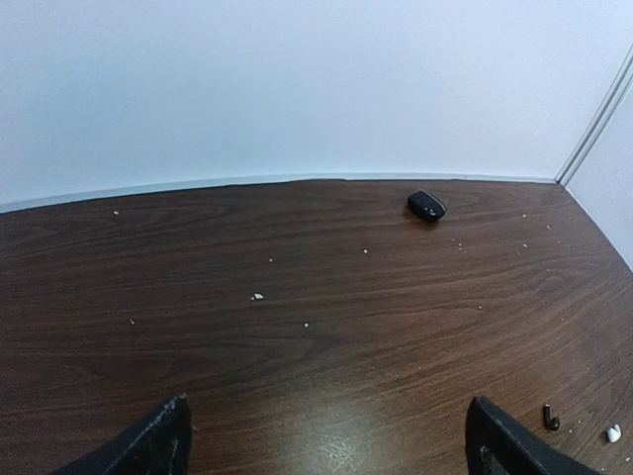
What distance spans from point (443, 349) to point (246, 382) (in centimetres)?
19.7

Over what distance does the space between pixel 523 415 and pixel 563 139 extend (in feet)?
2.069

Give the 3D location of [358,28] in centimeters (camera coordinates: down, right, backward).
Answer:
(-26.4, 4.1, -34.1)

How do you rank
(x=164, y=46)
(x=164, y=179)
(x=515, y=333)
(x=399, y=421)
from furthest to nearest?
(x=164, y=179) > (x=515, y=333) > (x=164, y=46) > (x=399, y=421)

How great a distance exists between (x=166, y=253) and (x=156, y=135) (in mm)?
157

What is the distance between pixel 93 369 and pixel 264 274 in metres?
0.196

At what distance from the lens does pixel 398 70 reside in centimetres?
40.0

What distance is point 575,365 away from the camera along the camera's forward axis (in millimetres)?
327

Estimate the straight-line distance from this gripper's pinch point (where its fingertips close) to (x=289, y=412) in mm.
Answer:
182

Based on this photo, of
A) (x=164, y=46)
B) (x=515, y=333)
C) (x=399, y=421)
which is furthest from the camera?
(x=515, y=333)

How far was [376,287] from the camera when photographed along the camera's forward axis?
0.356 meters

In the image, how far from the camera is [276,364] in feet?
0.915

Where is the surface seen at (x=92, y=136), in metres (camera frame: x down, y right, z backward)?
(-0.139, -0.290, -0.331)

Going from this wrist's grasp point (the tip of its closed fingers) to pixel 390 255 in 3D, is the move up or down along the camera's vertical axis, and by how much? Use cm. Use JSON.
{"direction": "up", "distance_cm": 4.4}

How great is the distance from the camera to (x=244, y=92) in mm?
367

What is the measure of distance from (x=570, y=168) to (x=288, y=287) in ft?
2.561

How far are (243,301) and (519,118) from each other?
1.879 ft

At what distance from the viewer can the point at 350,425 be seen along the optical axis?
25.3 centimetres

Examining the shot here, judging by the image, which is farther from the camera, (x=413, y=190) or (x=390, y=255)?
(x=413, y=190)

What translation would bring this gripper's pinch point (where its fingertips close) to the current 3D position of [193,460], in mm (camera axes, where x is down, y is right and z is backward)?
(112, -103, -116)

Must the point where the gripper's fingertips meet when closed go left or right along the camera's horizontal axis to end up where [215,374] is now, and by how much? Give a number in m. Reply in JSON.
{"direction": "left", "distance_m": 0.095}

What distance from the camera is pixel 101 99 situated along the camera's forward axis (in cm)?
30.4

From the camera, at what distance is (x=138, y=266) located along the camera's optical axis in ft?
1.033

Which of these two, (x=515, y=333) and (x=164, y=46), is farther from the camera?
(x=515, y=333)

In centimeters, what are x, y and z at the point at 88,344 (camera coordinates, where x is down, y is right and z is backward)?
(9.0, -21.9, -24.7)

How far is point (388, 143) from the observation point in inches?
19.41
